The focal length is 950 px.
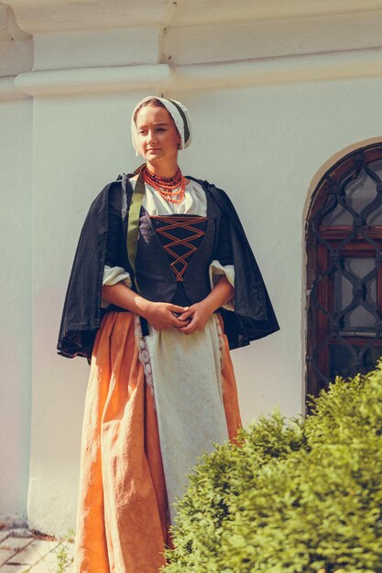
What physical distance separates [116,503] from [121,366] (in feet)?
1.69

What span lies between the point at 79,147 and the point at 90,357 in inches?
49.7

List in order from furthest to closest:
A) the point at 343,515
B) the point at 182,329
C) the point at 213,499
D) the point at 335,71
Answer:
the point at 335,71
the point at 182,329
the point at 213,499
the point at 343,515

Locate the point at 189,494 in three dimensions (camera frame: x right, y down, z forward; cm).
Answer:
(0, 54, 248)

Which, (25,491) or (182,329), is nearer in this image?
(182,329)

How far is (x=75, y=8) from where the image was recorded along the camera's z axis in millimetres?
4531

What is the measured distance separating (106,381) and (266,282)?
42.6 inches

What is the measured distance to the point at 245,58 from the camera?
175 inches

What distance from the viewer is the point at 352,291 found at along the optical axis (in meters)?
4.47

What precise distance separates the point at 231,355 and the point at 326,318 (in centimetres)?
49

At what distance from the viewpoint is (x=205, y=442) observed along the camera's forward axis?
3656mm

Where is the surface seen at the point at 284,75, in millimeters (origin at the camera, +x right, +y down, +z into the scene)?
(429, -969, 4379)

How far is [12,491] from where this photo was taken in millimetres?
4855

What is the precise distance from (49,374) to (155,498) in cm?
131

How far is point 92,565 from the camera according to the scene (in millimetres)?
3584

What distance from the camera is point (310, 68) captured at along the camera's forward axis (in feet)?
14.2

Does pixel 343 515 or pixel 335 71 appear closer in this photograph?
pixel 343 515

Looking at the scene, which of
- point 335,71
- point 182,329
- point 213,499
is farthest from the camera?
point 335,71

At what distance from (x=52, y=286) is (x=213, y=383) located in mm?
1295

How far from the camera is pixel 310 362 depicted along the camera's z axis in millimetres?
4520

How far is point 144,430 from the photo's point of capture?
359 centimetres

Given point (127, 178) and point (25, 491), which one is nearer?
point (127, 178)

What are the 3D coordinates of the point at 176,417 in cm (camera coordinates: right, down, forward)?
(-6, 50, 362)
